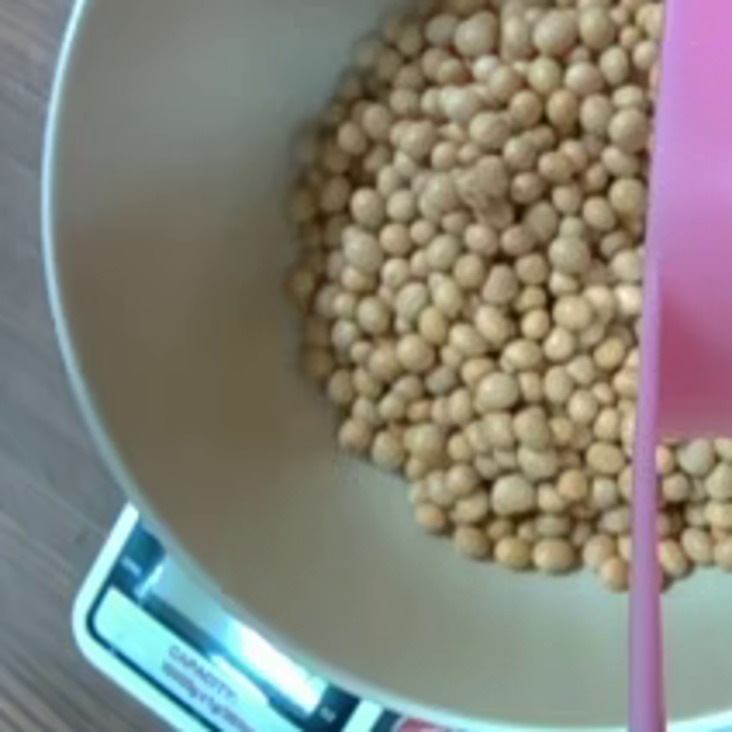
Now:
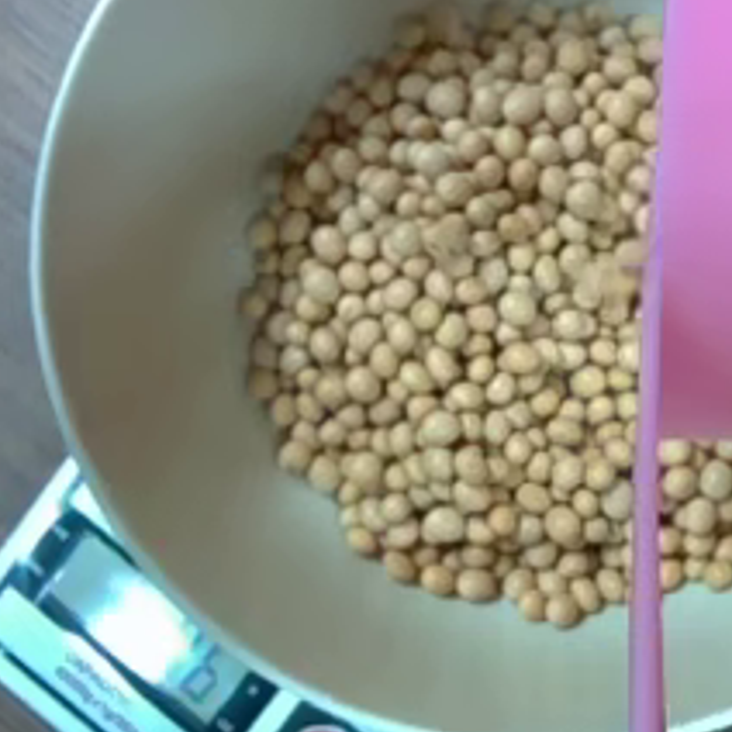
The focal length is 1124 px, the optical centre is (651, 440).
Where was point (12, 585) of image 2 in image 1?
[114, 585]
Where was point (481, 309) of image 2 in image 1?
[531, 258]
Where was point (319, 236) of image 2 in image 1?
[357, 200]
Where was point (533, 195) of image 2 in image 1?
[576, 129]
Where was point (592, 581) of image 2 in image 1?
[676, 543]
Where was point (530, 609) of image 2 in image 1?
[611, 577]
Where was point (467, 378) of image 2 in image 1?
[522, 335]
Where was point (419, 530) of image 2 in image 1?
[488, 501]
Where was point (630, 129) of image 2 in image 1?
hidden
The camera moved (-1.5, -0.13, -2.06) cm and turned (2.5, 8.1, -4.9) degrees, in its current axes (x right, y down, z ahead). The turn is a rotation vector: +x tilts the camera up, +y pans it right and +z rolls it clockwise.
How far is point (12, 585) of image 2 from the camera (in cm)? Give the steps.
In image 1: (114, 585)
Lens distortion: small
With the camera's turn undone = (114, 585) rotated by (-2.5, -8.1, 4.9) degrees = (-115, 592)
Shift in x = -115 - 12 = -127 px
Pixels from centre = -115 - 651 = -766 px
Depth = (focal length * move right - pixels from centre * move ahead) / shift = (1124 * (-1.5) - (-766) * (-2.06)) / (-127) = (-1686 - 1577.96) / (-127) = -3263.96 / (-127) = 25.7 cm
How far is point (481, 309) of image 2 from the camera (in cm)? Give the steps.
In image 1: (531, 258)
Lens distortion: small
With the camera's turn undone = (531, 258) rotated by (-2.5, -8.1, 4.9) degrees = (383, 288)
Shift in x = 383 - 481 = -98 px
Pixels from centre = 383 - 651 = -268 px
Depth = (focal length * move right - pixels from centre * move ahead) / shift = (1124 * (-1.5) - (-268) * (-2.06)) / (-98) = (-1686 - 552.08) / (-98) = -2238.08 / (-98) = 22.8 cm
